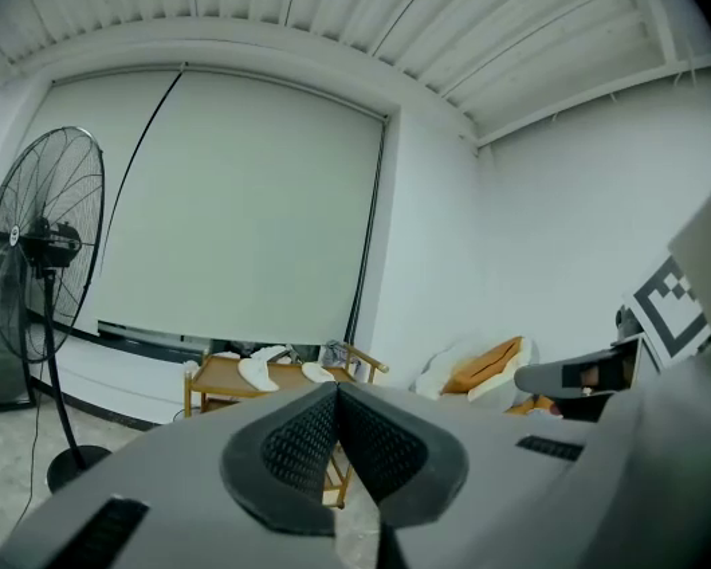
the point at 352,216 distance to camera: 1.401 m
the slippers at 258,375 depth (from camera): 0.665 m
the point at 494,313 z distance from camera: 1.518 m
depth reading for the point at 219,261: 1.022 m
closer to camera (the point at 412,324 vs the point at 201,286): the point at 201,286
